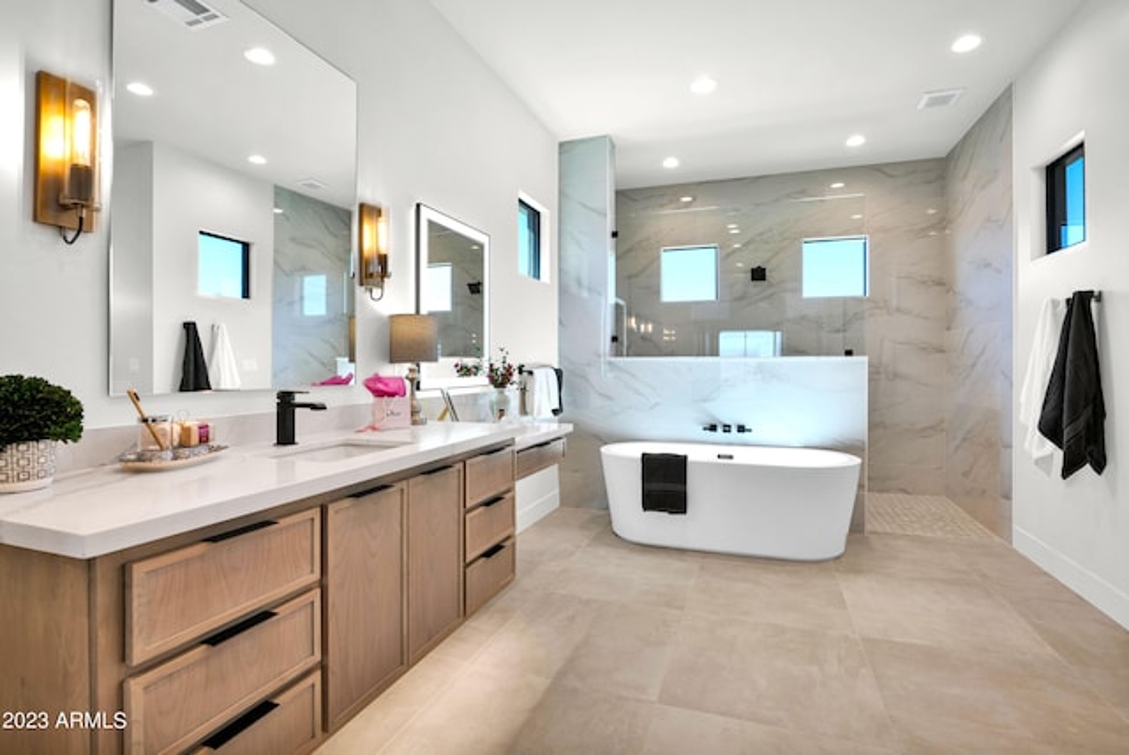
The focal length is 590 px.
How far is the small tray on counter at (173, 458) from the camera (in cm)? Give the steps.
Edges: (118, 464), (221, 453)
True size ≈ 28.3 cm
Size in the image = √((221 − 118)² + (464 − 453)²) = 104 px
Depth = focal length × true size ÷ size in the image = 590 × 28.3 ÷ 104 = 160.5 cm
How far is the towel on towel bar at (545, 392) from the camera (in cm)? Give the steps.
Edges: (543, 366), (543, 419)
True size ≈ 37.9 cm
Size in the image = 419 − 366 = 53 px
Depth = focal length × true size ÷ size in the image = 590 × 37.9 ÷ 53 = 421.9 cm
